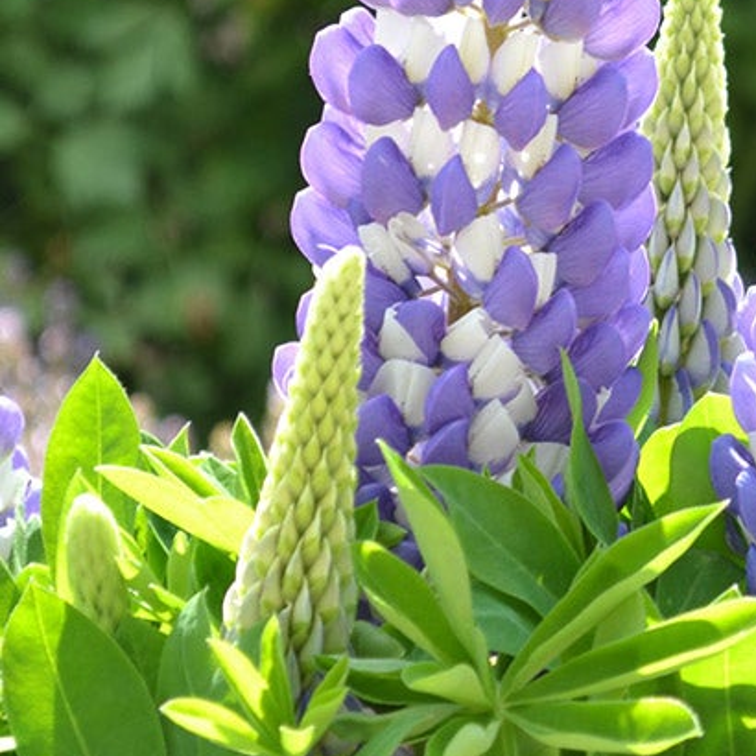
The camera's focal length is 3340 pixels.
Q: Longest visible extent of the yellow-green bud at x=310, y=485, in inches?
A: 2.9 inches
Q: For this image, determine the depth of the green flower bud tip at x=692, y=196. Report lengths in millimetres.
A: 685 millimetres
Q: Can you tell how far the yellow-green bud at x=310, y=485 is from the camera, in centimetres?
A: 57.2 centimetres
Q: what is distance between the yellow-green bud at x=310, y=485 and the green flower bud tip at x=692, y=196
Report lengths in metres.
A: 0.139 metres
